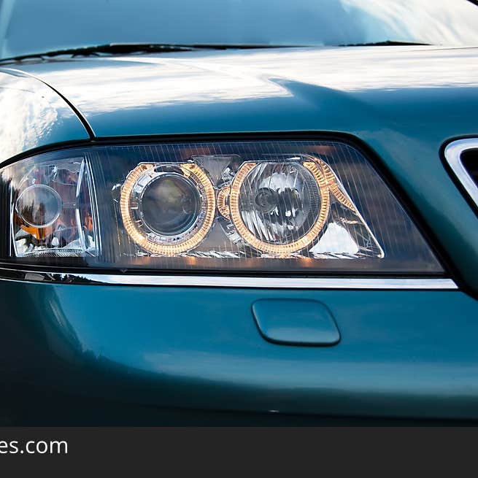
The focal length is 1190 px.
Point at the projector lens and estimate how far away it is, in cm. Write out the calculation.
Pixel: (170, 204)
Endpoints: (156, 233), (183, 176)
Span in the image = √((183 - 156)² + (233 - 176)²) = 63 px
True span ≈ 7.6 cm
Distance from the camera = focal length × true span / span in the image = 1190 × 7.6 / 63 = 143.6 cm
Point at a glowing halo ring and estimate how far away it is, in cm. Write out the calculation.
Pixel: (280, 247)
Endpoints: (230, 215), (328, 207)
Span in the image = √((328 - 230)² + (215 - 207)²) = 98 px
True span ≈ 11.8 cm
Distance from the camera = focal length × true span / span in the image = 1190 × 11.8 / 98 = 143.3 cm
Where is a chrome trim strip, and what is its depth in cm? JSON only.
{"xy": [229, 282], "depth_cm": 136.7}
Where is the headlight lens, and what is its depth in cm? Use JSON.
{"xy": [205, 210], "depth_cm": 142.7}
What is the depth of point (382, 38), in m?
2.212
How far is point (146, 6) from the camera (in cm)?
226.9
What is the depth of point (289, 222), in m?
1.424
